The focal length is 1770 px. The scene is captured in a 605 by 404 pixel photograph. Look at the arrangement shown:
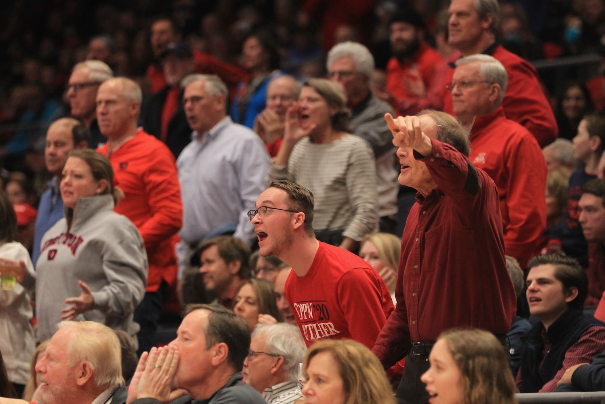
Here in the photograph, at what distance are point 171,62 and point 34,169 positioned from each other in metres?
4.81

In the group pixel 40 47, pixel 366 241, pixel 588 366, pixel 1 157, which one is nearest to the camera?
pixel 588 366

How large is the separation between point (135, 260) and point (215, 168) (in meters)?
2.77

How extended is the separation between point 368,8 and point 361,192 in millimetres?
9325

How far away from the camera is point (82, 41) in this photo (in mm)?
25500

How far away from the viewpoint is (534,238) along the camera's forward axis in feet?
30.7

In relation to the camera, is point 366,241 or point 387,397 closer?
point 387,397

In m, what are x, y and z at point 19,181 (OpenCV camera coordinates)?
(-2.50, -0.18, 15.72)

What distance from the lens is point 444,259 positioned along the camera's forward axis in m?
6.32

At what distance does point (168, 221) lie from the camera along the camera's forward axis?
11102 millimetres

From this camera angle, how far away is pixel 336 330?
7.60 meters

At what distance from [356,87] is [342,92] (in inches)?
43.8

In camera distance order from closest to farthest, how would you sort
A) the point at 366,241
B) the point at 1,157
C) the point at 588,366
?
the point at 588,366
the point at 366,241
the point at 1,157

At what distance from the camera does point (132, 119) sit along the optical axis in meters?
11.9

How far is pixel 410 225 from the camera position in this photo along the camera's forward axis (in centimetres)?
682

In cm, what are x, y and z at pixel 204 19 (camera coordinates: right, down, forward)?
(-122, -227, 2211)

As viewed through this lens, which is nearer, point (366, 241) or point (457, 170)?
point (457, 170)

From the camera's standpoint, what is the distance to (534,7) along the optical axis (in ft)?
60.8

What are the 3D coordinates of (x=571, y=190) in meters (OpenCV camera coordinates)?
(1.72, -0.07, 11.32)

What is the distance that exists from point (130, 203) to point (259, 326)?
2518 mm

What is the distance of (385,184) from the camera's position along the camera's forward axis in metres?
12.1

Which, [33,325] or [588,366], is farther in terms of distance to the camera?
[33,325]

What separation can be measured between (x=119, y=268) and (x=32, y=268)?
87 centimetres
